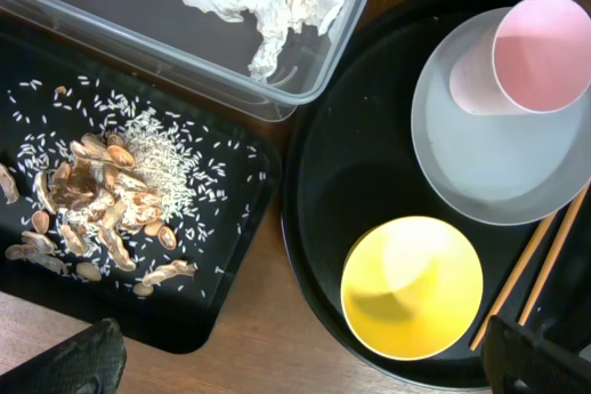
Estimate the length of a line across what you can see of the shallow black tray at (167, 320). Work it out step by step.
Real size ≈ 19.5 cm
Edge pixels: (40, 304), (136, 79)
Apparent size = √((136 − 40)² + (304 − 79)²) = 245 px
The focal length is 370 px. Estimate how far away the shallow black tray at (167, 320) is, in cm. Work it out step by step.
Depth = focal length × real size / apparent size = 370 × 19.5 / 245 = 29.4 cm
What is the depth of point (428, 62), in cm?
31.5
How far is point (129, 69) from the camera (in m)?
0.300
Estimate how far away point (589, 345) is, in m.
0.371
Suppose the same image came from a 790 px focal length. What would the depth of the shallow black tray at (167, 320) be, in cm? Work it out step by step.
Depth = focal length × real size / apparent size = 790 × 19.5 / 245 = 62.9 cm
